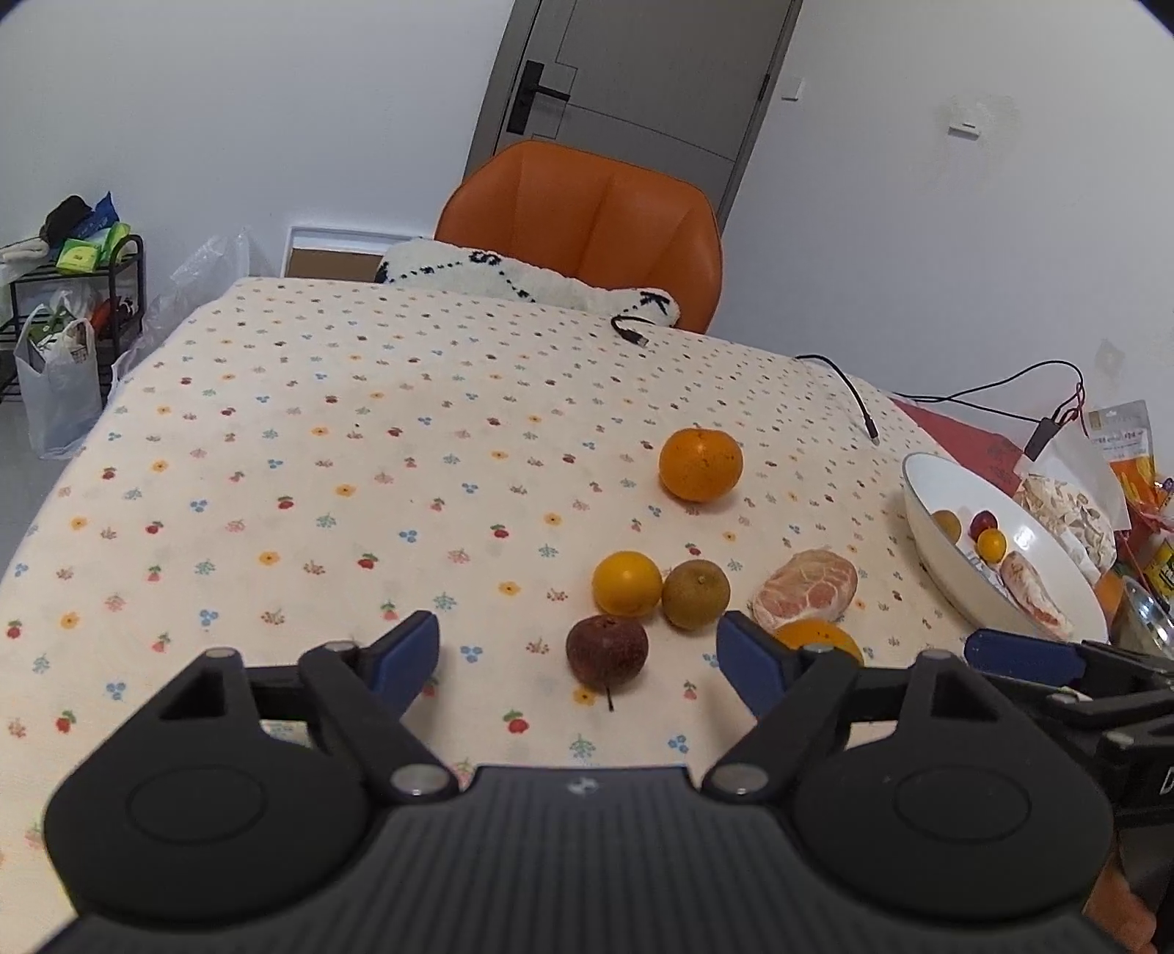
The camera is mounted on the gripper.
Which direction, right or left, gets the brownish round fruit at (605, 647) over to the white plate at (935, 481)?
right
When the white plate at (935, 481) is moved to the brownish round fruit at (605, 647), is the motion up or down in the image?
down
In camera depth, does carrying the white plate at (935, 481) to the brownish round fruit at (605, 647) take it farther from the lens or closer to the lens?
closer
